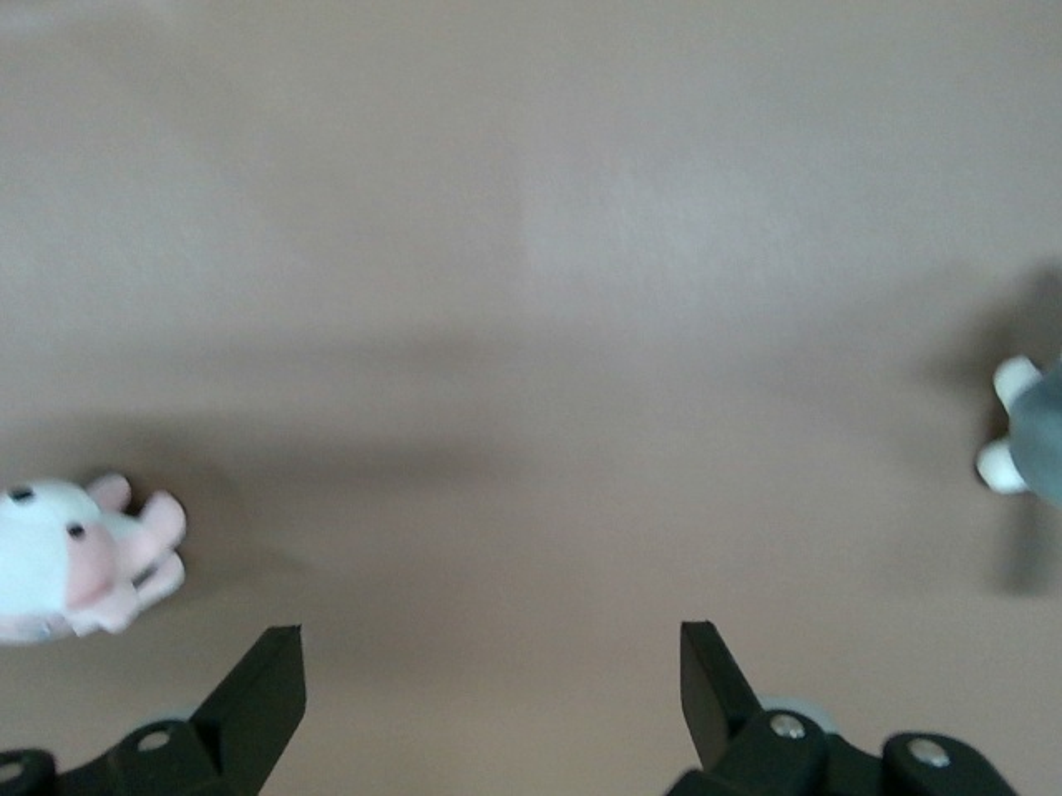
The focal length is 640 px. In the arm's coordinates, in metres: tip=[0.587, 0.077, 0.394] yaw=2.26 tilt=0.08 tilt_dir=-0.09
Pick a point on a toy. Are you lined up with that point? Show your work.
Toy: pixel (83, 564)
Where the gripper would land: (544, 389)
Offset right in the image ≈ -0.333 m
Offset up in the image ≈ -0.109 m
Image right, in the arm's axes = (cos(yaw), sin(yaw)) = (cos(2.26), sin(2.26)) = (-0.636, 0.772)
Image up, in the arm's axes = (-sin(yaw), cos(yaw)) = (-0.772, -0.636)
Move = offset right · image right + offset up · image up = -0.333 · (-0.636, 0.772) + (-0.109) · (-0.772, -0.636) = (0.296, -0.188) m
New position = tip + move = (0.587, 0.077) + (0.296, -0.188) = (0.883, -0.111) m
Distance to move = √(0.296² + (-0.188)²) = 0.351 m
Lined up (within 0.02 m)? 0.351 ≥ 0.02, so no
